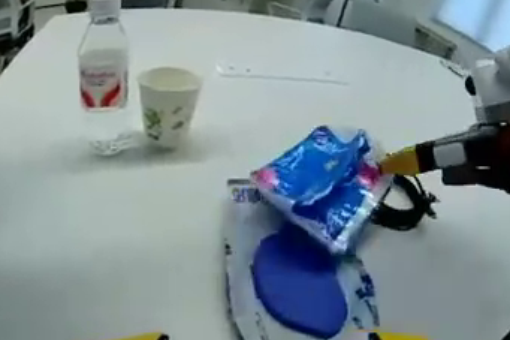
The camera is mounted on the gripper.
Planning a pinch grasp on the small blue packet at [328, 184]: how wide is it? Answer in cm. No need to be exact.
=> 10 cm
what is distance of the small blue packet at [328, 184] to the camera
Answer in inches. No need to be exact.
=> 11 in
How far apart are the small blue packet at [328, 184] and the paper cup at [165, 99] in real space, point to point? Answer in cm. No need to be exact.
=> 18 cm
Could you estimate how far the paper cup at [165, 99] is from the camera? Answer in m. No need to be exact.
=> 0.30 m
